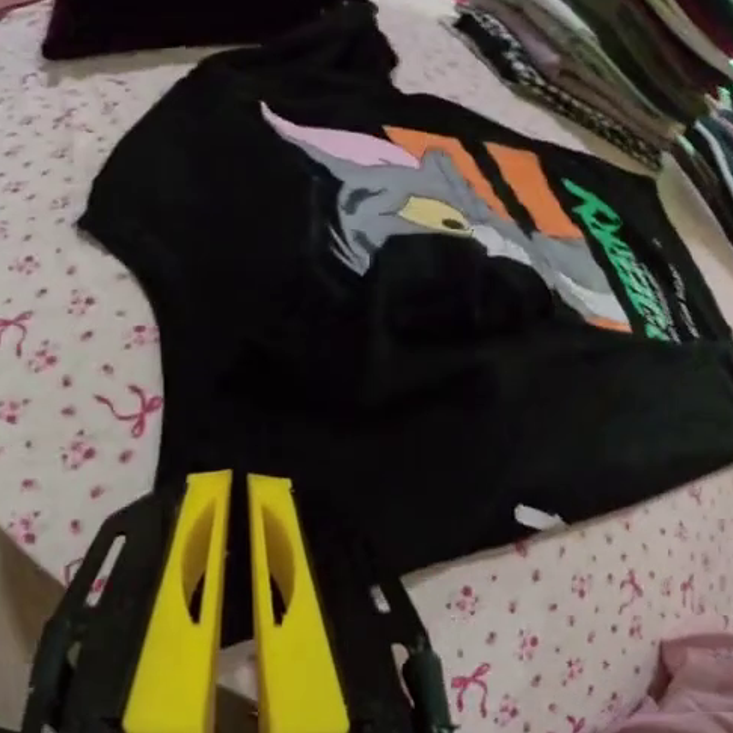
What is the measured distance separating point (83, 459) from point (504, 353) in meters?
0.277

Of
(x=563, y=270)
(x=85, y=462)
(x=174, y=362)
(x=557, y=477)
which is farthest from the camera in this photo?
(x=563, y=270)

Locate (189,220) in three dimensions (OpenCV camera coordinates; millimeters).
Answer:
(-114, -106, 276)

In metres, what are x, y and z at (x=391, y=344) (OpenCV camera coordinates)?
(0.016, -0.014, 0.279)

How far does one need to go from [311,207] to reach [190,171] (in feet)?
0.310

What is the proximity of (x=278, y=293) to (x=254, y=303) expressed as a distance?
0.018 m

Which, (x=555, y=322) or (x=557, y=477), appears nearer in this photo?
(x=557, y=477)

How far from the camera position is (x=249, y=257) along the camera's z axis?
0.278 metres

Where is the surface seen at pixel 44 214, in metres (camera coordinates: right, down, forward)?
(-0.221, -0.129, 0.250)

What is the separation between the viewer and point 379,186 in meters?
0.359

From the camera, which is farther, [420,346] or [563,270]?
[563,270]

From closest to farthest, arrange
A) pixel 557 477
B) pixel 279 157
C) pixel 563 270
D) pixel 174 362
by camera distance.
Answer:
pixel 174 362
pixel 557 477
pixel 279 157
pixel 563 270

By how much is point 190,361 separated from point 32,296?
11.9 centimetres

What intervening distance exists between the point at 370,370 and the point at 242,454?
0.095 meters

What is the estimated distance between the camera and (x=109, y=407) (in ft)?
0.667

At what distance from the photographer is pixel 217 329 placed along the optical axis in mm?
245

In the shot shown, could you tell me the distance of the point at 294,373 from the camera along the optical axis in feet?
0.815

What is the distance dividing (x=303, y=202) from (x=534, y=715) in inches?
15.30

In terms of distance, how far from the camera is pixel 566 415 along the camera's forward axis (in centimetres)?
30.3

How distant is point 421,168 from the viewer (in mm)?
396

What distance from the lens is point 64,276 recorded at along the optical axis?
231mm

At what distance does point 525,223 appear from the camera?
413 mm

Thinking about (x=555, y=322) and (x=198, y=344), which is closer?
(x=198, y=344)
